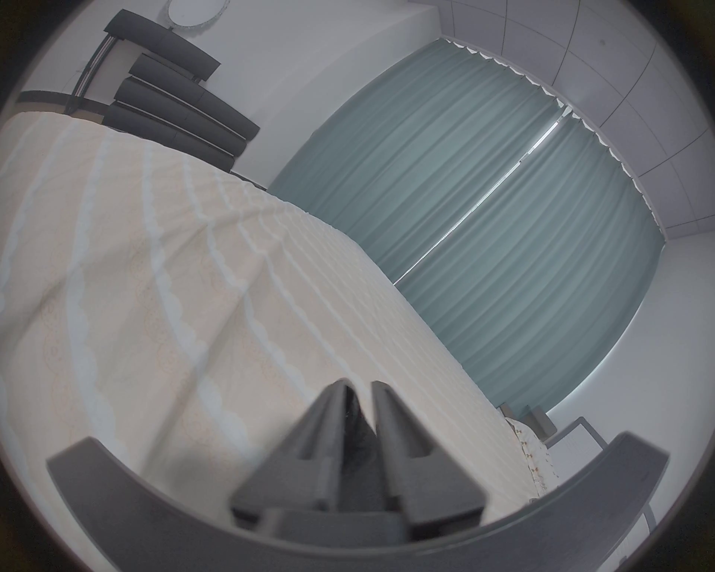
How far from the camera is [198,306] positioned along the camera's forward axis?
0.133 metres

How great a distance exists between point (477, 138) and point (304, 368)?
187.4 centimetres

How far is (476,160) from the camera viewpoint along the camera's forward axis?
3.804ft

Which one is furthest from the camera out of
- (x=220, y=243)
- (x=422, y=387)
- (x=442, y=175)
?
(x=442, y=175)

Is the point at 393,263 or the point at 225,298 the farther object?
the point at 393,263

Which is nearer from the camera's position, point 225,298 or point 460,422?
point 225,298

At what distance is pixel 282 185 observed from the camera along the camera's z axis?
1.763 m

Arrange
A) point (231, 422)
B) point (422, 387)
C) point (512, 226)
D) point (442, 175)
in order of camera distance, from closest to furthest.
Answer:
point (231, 422) < point (422, 387) < point (512, 226) < point (442, 175)

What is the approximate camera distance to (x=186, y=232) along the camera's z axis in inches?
6.54

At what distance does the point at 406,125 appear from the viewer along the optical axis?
1326 millimetres

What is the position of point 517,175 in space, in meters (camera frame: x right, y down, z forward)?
(1.202, -0.827, 1.054)

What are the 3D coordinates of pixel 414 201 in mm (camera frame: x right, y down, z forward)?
(428, -629, 1337)

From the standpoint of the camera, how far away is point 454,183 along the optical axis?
4.039 feet

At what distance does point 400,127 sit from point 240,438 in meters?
1.972

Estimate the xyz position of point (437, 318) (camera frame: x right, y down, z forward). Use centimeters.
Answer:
(56.9, 23.4, 130.8)

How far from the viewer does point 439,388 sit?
17.07 inches

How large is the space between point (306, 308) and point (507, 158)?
1777 mm

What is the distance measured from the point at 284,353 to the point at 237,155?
78.91 inches

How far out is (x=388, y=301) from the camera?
68.9 cm

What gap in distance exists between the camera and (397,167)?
1.371m

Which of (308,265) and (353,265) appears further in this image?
(353,265)

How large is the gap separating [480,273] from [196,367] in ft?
4.803
